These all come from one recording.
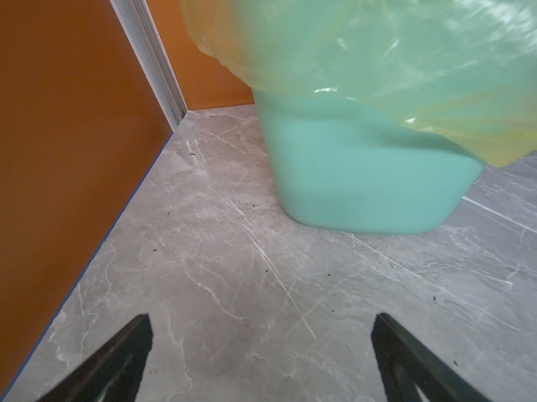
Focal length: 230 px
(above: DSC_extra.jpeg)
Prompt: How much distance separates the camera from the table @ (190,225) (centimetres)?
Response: 29.7 centimetres

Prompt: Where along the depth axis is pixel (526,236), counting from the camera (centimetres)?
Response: 22.5 centimetres

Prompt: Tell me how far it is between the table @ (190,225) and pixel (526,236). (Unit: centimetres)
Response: 35.0 centimetres

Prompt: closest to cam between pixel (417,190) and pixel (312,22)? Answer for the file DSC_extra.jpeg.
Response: pixel (312,22)

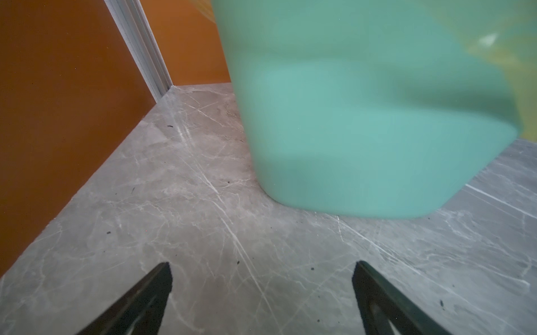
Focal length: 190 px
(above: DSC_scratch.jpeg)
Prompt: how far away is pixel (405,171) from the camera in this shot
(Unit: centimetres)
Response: 12.3 centimetres

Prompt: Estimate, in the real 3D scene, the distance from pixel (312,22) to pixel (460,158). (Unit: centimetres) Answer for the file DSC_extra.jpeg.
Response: 13.3 centimetres

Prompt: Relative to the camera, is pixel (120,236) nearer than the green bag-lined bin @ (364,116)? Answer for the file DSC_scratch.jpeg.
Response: no

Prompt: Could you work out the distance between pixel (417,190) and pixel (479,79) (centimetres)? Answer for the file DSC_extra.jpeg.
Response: 10.1 centimetres

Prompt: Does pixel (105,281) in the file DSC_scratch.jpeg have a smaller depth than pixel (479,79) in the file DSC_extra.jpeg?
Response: no

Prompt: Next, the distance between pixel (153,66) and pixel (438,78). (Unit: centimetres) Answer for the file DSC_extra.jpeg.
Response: 51.9 centimetres

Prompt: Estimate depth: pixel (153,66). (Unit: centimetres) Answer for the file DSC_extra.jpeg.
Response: 46.2 centimetres

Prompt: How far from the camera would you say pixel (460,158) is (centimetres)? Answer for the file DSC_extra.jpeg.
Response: 15.8 centimetres

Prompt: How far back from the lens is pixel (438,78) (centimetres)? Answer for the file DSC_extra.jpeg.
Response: 10.1 centimetres

